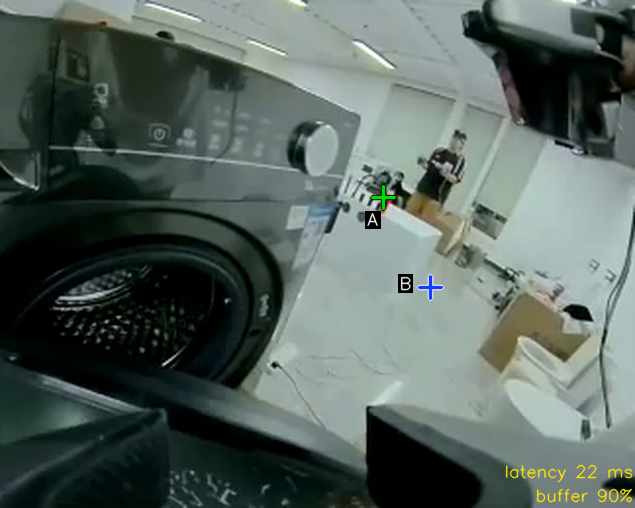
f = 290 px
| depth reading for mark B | 10.7ft |
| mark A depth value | 9.9ft |
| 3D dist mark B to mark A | 3.8ft |
